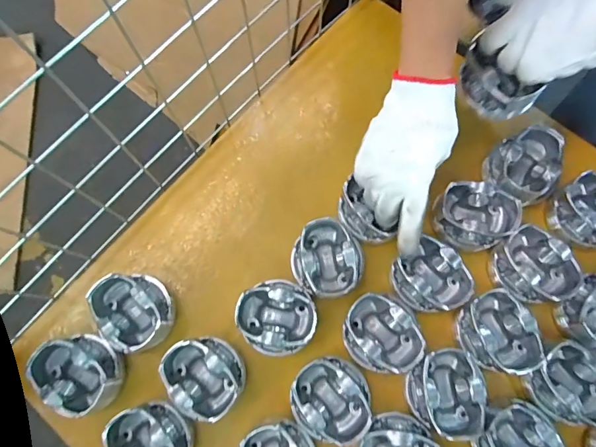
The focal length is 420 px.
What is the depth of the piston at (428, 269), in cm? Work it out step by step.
Opposite edges: (420, 237), (472, 296)
Real size ≈ 8.3 cm
Size in pixels = sqrt((472 - 420)^2 + (296 - 237)^2) = 79 px
Distance from the camera = focal length * real size / size in pixels = 420 * 8.3 / 79 = 44.1 cm
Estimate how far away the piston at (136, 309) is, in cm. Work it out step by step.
Opposite edges: (90, 310), (176, 310)
Real size ≈ 9.3 cm
Size in pixels = 176 - 90 = 86 px
Distance from the camera = focal length * real size / size in pixels = 420 * 9.3 / 86 = 45.4 cm
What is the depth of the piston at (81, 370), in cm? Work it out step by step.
Opposite edges: (25, 373), (125, 373)
Real size ≈ 10.4 cm
Size in pixels = 125 - 25 = 100 px
Distance from the camera = focal length * real size / size in pixels = 420 * 10.4 / 100 = 43.7 cm
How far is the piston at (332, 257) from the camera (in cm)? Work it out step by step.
Opposite edges: (327, 216), (327, 297)
Real size ≈ 8.8 cm
Size in pixels = 297 - 216 = 81 px
Distance from the camera = focal length * real size / size in pixels = 420 * 8.8 / 81 = 45.6 cm
